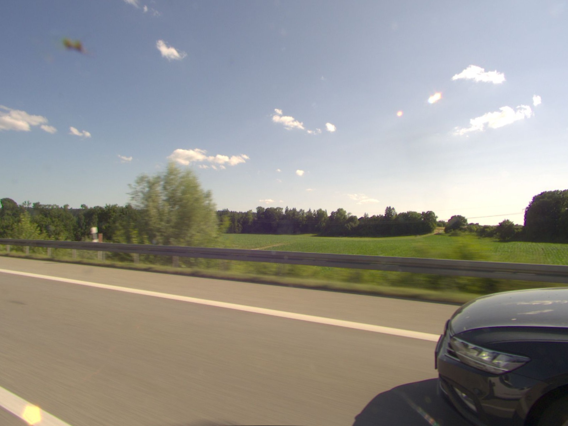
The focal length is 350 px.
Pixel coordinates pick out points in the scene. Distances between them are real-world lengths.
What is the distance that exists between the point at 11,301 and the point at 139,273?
12.3ft

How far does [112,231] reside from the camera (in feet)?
60.7

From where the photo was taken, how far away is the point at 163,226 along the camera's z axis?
16.9 meters

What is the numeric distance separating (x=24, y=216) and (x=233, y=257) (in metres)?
23.0

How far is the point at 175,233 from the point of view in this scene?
17.4 meters

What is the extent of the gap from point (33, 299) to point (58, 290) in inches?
35.5

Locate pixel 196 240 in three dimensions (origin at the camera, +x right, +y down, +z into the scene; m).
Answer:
(-4.32, 1.28, 16.76)

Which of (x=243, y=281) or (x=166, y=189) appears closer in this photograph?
(x=243, y=281)

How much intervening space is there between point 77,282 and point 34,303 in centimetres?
239

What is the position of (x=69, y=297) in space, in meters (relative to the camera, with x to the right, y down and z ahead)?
(-4.31, 1.63, 6.68)

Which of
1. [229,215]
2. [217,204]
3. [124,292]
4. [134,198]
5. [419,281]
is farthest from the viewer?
[217,204]

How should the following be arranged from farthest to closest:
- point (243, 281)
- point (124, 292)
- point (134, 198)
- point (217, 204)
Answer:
point (217, 204), point (134, 198), point (243, 281), point (124, 292)

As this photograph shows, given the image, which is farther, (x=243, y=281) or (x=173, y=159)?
(x=173, y=159)

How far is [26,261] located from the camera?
1261 centimetres

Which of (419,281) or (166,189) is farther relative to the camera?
(166,189)

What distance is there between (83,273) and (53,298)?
343cm

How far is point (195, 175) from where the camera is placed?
72.9 feet

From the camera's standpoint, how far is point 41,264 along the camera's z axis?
11.7 meters

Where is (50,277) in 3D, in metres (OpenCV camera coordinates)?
(-6.33, 1.67, 9.02)

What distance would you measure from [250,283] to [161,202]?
12.7 meters

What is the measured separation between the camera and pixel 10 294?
687 cm

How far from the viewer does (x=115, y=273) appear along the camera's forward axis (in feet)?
32.0

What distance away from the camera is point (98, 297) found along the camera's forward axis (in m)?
6.73
